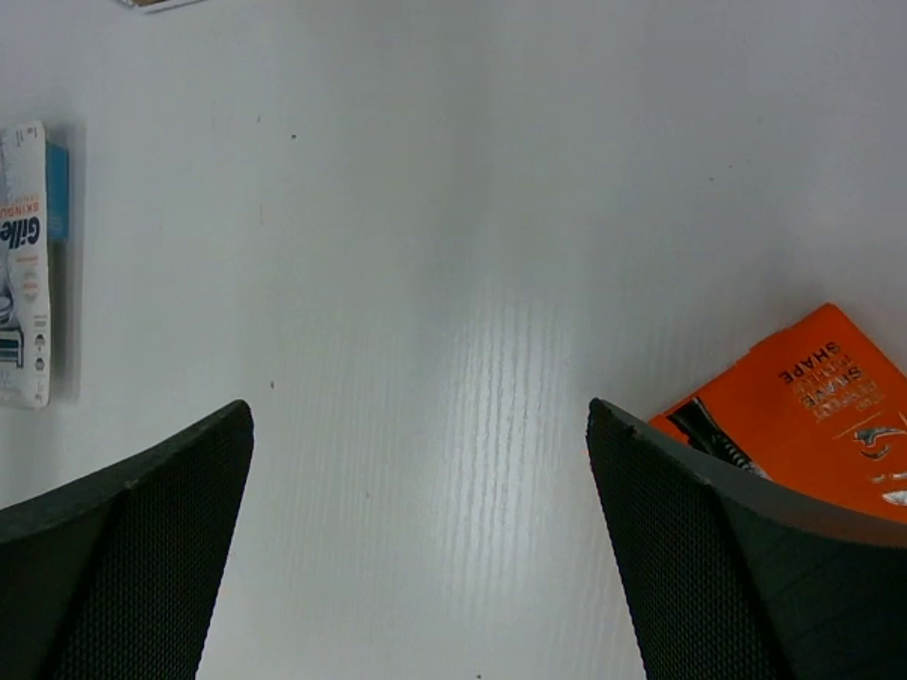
Q1. Measured from the orange pack @ (808,412), is the small white pack @ (24,216) up or down in the camera frame?
1: up
2: down
A1. 1

Q2. Seen in this image, does the gripper lie right or left of the small white pack @ (24,216)?
1: right
2: left
A2. 1

Q3. Which side of the image would the orange pack @ (808,412) move toward on its way to the small white pack @ (24,216), the left or the right?
1: left
2: right
A3. 1

